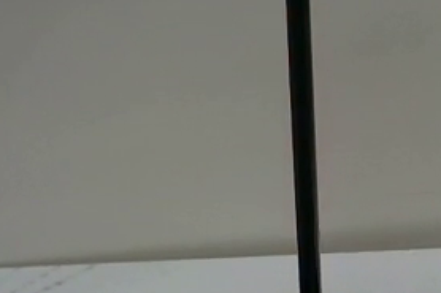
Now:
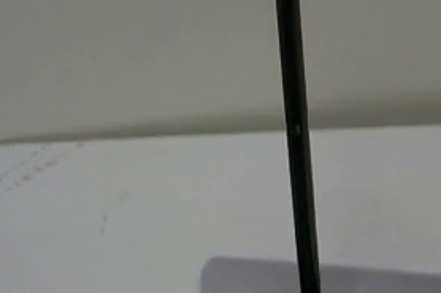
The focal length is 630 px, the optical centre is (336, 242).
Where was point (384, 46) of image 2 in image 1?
[377, 179]
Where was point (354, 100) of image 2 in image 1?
[347, 227]
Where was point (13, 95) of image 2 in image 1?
[40, 217]
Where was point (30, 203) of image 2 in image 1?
out of view
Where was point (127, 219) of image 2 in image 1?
out of view
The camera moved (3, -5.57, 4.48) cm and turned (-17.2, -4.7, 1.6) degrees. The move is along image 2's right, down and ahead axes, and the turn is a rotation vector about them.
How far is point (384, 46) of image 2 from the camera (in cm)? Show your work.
Match in image 1: (377, 179)
Lens distortion: small
Corrected for the turn = (377, 179) rotated by (17.2, 4.7, -1.6) degrees = (430, -28)
Parallax in y = -28 − 46 = -74 px
Pixels from centre = -28 − 242 = -270 px
Depth = (focal length × move down − pixels from centre × move ahead) / parallax = (630 × (-5.57) − (-270) × 4.48) / (-74) = (-3509.1 − (-1209.6)) / (-74) = -2299.5 / (-74) = 31.1 cm
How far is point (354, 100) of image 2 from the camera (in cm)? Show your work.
Match in image 1: (347, 227)
Lens distortion: small
Corrected for the turn = (347, 227) rotated by (17.2, 4.7, -1.6) degrees = (398, 29)
Parallax in y = 29 − 100 = -71 px
Pixels from centre = 29 − 242 = -213 px
Depth = (focal length × move down − pixels from centre × move ahead) / parallax = (630 × (-5.57) − (-213) × 4.48) / (-71) = (-3509.1 − (-954.24)) / (-71) = -2554.86 / (-71) = 36.0 cm
